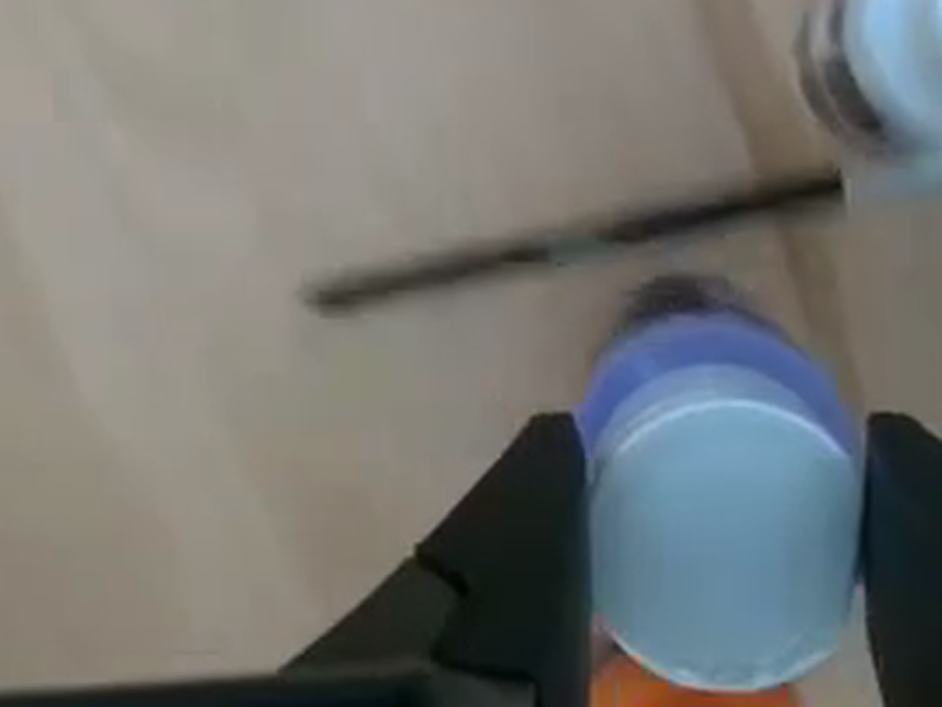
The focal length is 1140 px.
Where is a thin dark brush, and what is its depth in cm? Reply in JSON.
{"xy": [541, 257], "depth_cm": 21.9}
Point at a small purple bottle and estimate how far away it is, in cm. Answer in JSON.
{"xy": [698, 477], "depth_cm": 9.9}
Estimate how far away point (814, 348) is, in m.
0.22
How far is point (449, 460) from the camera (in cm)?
22.4
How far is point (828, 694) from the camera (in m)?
0.23
